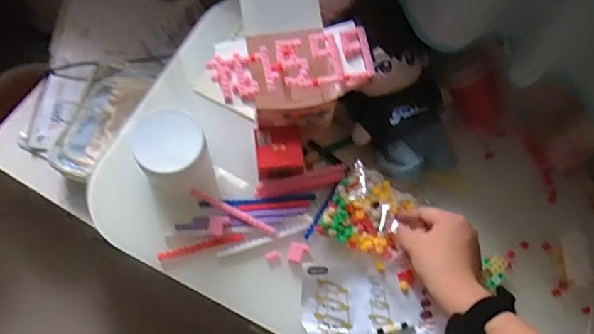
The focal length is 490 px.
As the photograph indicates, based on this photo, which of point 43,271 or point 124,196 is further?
point 43,271

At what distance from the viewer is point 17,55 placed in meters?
1.38

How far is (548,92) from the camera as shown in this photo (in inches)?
23.15

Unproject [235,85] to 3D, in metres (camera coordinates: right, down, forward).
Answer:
(-0.066, -0.087, 0.520)

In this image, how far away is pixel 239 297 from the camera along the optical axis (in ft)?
1.77

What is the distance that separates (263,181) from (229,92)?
11.2 cm

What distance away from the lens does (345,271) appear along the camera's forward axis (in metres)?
0.55

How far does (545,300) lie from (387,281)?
182 mm

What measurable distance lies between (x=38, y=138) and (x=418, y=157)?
0.57m

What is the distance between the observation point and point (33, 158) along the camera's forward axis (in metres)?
0.75

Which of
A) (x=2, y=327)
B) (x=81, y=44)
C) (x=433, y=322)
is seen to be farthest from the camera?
(x=2, y=327)

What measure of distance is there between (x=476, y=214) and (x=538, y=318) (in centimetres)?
13.5

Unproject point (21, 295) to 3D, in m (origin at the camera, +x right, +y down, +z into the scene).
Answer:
(-0.735, 0.344, 1.301)

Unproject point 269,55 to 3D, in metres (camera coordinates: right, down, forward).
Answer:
(-0.030, -0.123, 0.536)

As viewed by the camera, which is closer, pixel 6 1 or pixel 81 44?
pixel 81 44

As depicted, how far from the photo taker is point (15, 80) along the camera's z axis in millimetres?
1066

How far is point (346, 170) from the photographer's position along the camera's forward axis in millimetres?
583

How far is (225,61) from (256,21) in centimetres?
6.2

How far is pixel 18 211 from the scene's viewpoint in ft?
4.21

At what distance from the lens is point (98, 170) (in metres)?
0.57

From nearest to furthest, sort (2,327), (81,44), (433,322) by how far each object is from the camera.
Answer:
(433,322), (81,44), (2,327)

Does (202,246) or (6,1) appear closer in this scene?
(202,246)

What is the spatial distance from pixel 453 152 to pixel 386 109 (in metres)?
0.10
